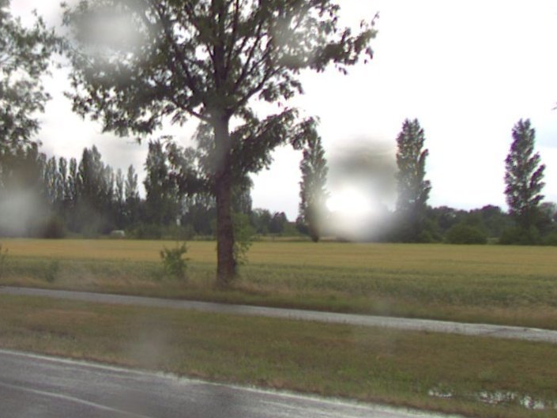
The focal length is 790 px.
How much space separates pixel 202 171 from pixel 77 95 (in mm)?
4253

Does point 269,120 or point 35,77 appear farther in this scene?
point 35,77

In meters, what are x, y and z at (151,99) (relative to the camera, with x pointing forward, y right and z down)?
(18.81, -3.01, -2.57)

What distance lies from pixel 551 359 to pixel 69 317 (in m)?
7.74

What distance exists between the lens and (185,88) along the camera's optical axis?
19.1 metres

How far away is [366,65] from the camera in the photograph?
66.7ft

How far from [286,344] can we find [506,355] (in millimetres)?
2716

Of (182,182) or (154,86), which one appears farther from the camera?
(182,182)

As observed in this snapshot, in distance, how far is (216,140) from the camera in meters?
20.3

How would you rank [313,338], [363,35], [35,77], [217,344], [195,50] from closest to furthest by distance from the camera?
[217,344]
[313,338]
[195,50]
[363,35]
[35,77]

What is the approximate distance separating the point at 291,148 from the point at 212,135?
2.06 meters

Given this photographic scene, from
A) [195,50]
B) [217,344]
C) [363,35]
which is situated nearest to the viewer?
[217,344]

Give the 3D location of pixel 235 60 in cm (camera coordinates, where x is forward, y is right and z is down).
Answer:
(2023, -110, -365)

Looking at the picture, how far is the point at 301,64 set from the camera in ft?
65.3

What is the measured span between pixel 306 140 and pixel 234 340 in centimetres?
929

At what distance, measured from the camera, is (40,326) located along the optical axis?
1274 centimetres

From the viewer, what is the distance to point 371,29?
1857cm

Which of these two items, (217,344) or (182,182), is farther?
(182,182)

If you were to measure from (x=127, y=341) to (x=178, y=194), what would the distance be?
9431 millimetres

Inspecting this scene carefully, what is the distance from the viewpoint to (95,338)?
1155 centimetres

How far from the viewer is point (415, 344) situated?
11805 mm

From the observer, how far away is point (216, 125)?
20215 mm

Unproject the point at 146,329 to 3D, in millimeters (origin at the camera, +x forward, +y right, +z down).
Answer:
(12648, -2091, 1907)
